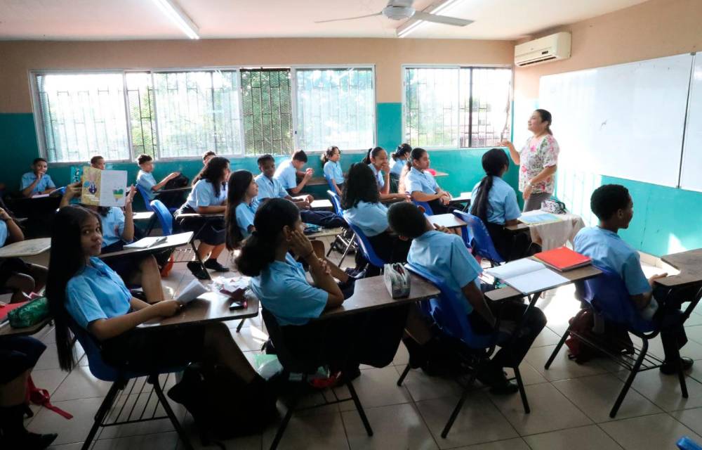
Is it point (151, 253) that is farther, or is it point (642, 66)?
point (642, 66)

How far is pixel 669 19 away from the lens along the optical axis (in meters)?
4.69

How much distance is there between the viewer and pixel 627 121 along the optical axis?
5.18 m

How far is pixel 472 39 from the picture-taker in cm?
732

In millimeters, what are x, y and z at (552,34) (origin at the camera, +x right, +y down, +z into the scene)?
(2659, -2511, 6316)

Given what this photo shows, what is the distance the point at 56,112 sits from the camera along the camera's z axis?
6.81m

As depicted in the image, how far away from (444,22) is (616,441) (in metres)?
3.87

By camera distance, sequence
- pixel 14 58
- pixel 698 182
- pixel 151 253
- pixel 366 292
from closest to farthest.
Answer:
pixel 366 292, pixel 151 253, pixel 698 182, pixel 14 58

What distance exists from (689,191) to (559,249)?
9.66 feet

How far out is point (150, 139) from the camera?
23.1 ft

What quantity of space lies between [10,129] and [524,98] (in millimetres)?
7390

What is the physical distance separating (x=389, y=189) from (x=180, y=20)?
332 centimetres

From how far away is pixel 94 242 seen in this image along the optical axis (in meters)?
2.02

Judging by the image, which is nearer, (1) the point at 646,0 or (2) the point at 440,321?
(2) the point at 440,321

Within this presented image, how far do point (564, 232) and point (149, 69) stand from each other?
233 inches

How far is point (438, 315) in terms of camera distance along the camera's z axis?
239cm

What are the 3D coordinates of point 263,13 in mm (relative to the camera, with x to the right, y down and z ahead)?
(-959, -2323, 5262)

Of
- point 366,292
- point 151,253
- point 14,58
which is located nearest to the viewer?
point 366,292

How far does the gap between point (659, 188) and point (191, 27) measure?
17.6ft

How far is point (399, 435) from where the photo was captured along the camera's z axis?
225 centimetres

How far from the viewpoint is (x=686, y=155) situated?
4.50 m

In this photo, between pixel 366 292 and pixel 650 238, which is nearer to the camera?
pixel 366 292

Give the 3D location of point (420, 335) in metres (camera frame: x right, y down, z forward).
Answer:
(0.37, 0.58, 2.51)
